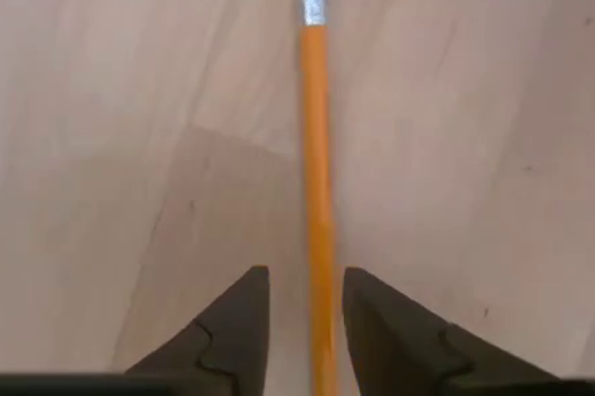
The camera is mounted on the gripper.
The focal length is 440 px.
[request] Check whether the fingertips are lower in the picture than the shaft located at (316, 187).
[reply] yes
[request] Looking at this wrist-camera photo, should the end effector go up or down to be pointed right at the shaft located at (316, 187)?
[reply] up
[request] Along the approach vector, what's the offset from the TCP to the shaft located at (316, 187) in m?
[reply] 0.031
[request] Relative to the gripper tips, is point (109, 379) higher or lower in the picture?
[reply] lower
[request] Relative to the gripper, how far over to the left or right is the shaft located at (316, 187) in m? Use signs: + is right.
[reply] +0.005
